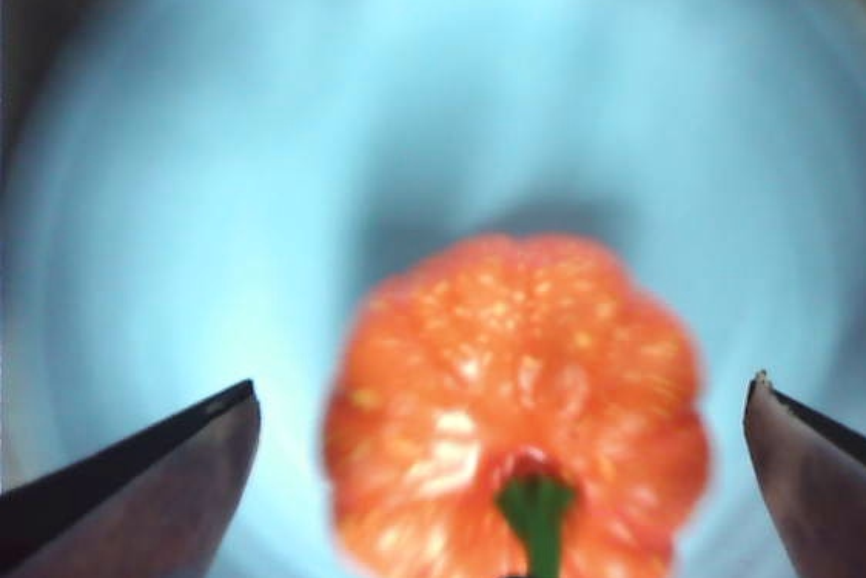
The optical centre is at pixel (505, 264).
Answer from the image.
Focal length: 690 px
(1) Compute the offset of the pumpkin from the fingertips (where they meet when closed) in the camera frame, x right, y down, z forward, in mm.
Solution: (2, 3, -5)
